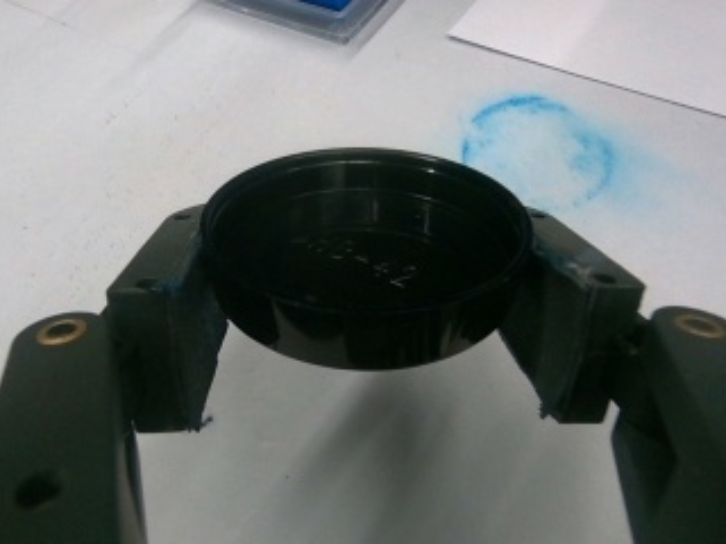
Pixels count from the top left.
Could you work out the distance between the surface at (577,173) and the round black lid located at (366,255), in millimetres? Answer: 94 millimetres
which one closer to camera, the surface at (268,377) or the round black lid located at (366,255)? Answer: The round black lid located at (366,255)
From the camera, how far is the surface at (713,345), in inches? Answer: 2.6 inches
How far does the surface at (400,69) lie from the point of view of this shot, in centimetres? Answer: 19.0 centimetres
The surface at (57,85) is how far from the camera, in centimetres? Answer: 21.9 centimetres
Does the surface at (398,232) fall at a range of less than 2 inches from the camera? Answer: No
